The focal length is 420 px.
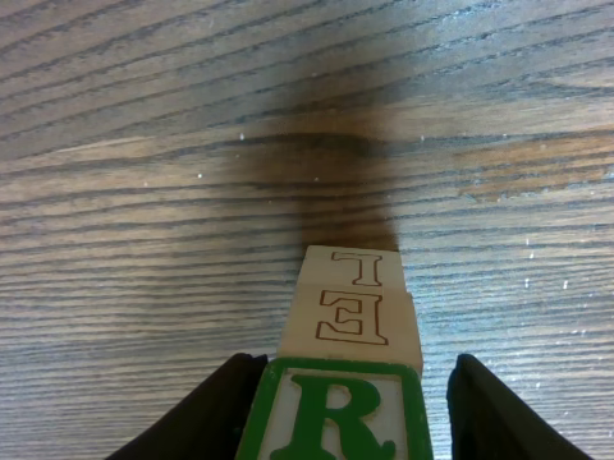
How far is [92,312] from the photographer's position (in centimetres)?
16.4

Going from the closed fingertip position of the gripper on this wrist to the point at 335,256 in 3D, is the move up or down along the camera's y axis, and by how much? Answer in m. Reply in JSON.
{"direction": "up", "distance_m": 0.026}

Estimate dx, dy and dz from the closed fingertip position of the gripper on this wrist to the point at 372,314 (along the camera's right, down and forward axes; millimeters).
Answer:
(8, -14, 1)

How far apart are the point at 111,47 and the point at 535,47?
121 mm

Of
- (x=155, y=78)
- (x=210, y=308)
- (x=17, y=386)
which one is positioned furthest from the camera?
(x=17, y=386)

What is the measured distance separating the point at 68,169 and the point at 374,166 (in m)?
0.100

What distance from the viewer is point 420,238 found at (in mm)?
134

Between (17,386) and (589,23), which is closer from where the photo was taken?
(589,23)

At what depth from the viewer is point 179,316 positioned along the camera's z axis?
0.159 metres

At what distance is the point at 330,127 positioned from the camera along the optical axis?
0.411 feet

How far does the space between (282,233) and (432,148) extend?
0.182 ft

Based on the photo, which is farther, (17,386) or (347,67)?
(17,386)

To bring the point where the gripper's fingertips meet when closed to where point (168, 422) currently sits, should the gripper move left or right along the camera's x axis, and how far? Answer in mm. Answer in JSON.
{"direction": "left", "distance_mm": 29}

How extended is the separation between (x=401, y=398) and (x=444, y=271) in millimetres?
74

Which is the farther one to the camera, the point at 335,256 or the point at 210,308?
the point at 210,308

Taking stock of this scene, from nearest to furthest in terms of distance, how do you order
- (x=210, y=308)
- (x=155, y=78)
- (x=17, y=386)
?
(x=155, y=78) → (x=210, y=308) → (x=17, y=386)

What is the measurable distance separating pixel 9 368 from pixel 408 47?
0.643 feet

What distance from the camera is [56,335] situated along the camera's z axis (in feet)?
0.558

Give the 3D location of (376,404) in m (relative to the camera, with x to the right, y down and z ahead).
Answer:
(0.012, 0.030, 0.070)

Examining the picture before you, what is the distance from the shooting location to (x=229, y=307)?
6.07 inches

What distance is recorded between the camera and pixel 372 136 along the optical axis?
0.408ft

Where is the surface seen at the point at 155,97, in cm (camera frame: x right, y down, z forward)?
(-4.6, -4.0, 13.0)

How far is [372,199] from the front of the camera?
13.1 centimetres

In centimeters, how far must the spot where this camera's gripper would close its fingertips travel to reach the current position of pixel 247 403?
2.2

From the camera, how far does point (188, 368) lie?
168 mm

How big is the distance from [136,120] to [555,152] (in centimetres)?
12.8

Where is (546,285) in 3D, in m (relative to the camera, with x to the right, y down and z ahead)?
(0.081, 0.019, 0.133)
